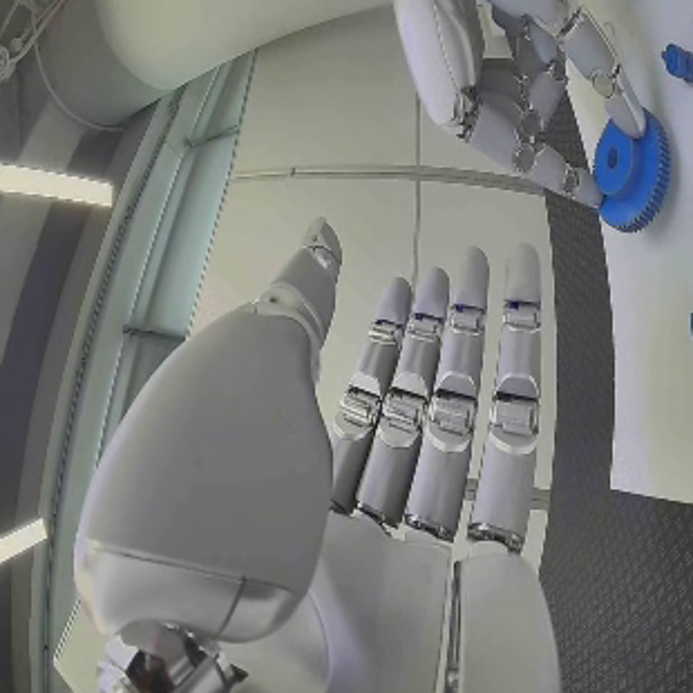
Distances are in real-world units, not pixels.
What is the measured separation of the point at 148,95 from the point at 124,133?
0.49 meters

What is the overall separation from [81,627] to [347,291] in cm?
140.5

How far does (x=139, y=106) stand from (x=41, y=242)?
95.9 centimetres

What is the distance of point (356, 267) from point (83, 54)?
1.75 meters

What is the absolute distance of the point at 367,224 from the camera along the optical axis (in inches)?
42.62

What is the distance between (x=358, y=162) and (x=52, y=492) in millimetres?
2286

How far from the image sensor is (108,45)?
0.94 metres

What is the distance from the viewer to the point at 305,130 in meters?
1.20

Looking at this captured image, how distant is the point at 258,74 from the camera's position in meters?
1.31

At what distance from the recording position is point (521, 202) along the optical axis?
99.5cm

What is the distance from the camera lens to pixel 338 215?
1110 mm

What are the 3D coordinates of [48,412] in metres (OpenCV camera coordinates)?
(-1.750, 0.337, 1.218)

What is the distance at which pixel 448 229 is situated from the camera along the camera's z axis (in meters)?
1.03

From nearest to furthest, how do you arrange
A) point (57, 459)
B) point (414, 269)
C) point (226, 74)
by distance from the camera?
1. point (414, 269)
2. point (57, 459)
3. point (226, 74)

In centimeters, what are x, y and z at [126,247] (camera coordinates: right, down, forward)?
(-140.5, -52.4, 157.7)

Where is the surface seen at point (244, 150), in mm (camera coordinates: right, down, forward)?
(-453, -737, 1248)

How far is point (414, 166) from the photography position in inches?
42.52

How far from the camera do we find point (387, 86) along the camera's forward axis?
1151mm

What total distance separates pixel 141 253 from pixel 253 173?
1097 millimetres

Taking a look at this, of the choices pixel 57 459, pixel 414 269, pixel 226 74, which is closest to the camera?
pixel 414 269

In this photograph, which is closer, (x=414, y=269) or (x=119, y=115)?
(x=414, y=269)

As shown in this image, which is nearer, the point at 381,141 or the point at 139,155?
the point at 381,141

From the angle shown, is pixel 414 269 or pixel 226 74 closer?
pixel 414 269
